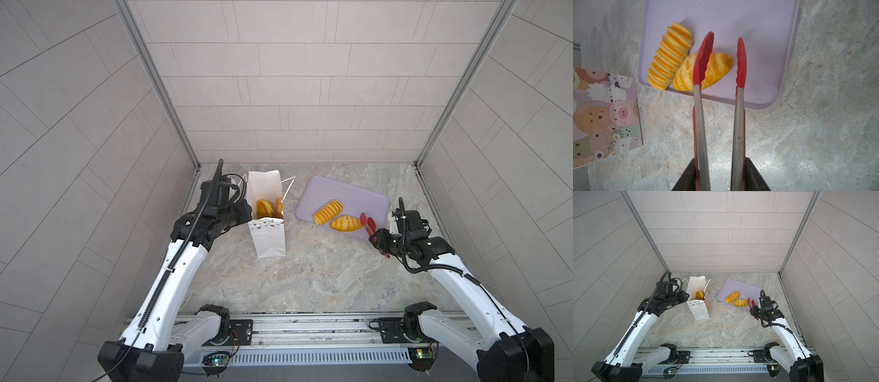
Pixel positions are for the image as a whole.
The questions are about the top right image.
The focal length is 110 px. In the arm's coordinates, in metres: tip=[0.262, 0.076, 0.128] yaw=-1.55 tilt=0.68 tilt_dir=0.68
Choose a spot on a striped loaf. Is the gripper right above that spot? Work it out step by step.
Striped loaf: pixel (670, 56)
Going straight down, the gripper lands at: (719, 165)
Gap right in the image ~ -0.148 m
Gap up in the image ~ 0.152 m
Image right, in the arm's axes = (cos(yaw), sin(yaw)) = (cos(-1.55), sin(-1.55)) = (0.021, -1.000)
Image up, in the arm's axes = (-sin(yaw), cos(yaw)) = (1.000, 0.021)
Move = gap right * image right + gap up * image up = -0.148 * (0.021, -1.000) + 0.152 * (1.000, 0.021) = (0.149, 0.151) m
Goal = tip + move = (0.262, 0.076) + (0.149, 0.151) = (0.411, 0.227) m
Distance to move = sqrt(0.149**2 + 0.151**2) = 0.212 m
Lined up (within 0.02 m)? 0.212 >= 0.02, so no
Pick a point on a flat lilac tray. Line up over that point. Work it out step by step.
Flat lilac tray: pixel (755, 25)
Going straight down, the gripper lands at: (719, 165)
Gap right in the image ~ 0.020 m
Gap up in the image ~ 0.184 m
Image right, in the arm's axes = (cos(yaw), sin(yaw)) = (cos(-1.55), sin(-1.55)) = (0.021, -1.000)
Image up, in the arm's axes = (-sin(yaw), cos(yaw)) = (1.000, 0.021)
Move = gap right * image right + gap up * image up = 0.020 * (0.021, -1.000) + 0.184 * (1.000, 0.021) = (0.184, -0.016) m
Goal = tip + move = (0.262, 0.076) + (0.184, -0.016) = (0.446, 0.060) m
Distance to move = sqrt(0.184**2 + (-0.016)**2) = 0.185 m
Lined up before the move (within 0.02 m)? 0.185 >= 0.02, so no
